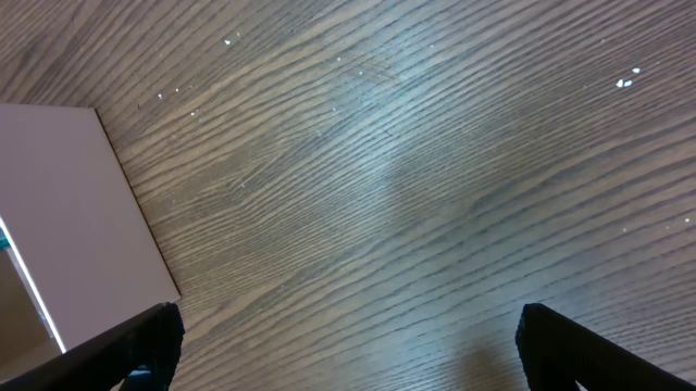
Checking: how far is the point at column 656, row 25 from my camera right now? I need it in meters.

Around 0.201m

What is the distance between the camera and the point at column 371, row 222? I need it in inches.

Around 10.4in

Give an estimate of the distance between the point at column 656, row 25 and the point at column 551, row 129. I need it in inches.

Around 3.0in

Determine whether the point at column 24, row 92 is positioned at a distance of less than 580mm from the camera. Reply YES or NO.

YES

